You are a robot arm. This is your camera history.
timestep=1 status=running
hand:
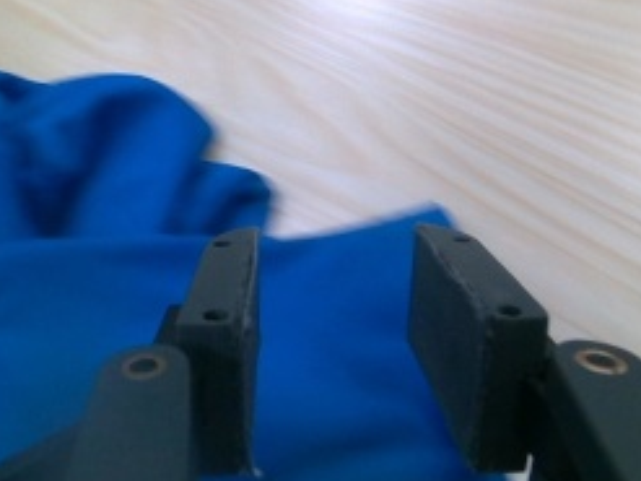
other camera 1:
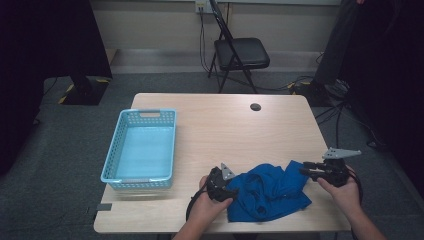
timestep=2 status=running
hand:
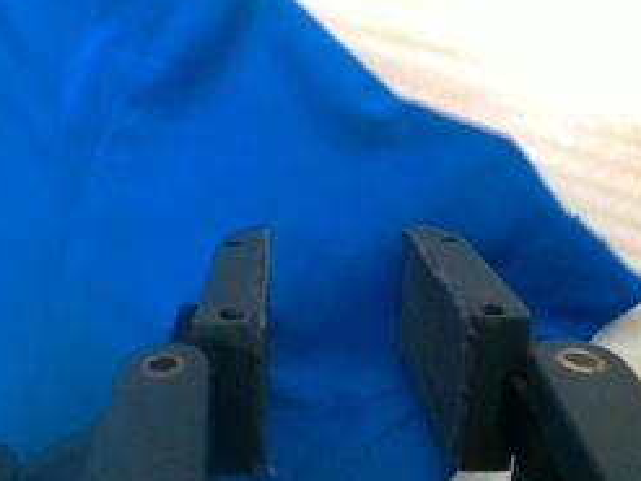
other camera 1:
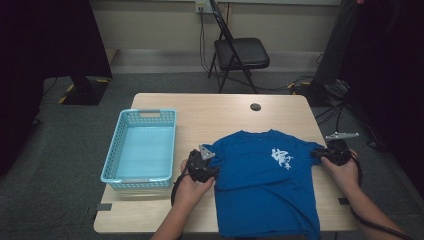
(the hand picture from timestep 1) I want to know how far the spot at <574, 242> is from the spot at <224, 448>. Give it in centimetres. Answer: 13.4 cm.
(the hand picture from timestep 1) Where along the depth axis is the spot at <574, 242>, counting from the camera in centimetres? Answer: 17.3 cm.
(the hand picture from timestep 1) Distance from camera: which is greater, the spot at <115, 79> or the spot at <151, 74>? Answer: The spot at <151, 74>.
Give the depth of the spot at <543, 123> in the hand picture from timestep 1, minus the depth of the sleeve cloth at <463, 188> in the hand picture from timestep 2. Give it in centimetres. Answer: 8.5 cm.
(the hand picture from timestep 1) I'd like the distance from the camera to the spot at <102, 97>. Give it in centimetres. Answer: 18.3 cm.
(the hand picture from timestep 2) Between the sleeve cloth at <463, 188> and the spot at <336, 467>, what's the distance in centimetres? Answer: 5.7 cm.
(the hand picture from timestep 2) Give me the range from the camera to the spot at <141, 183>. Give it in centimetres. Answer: 12.0 cm.
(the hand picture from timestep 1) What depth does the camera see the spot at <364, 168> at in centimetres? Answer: 19.1 cm.
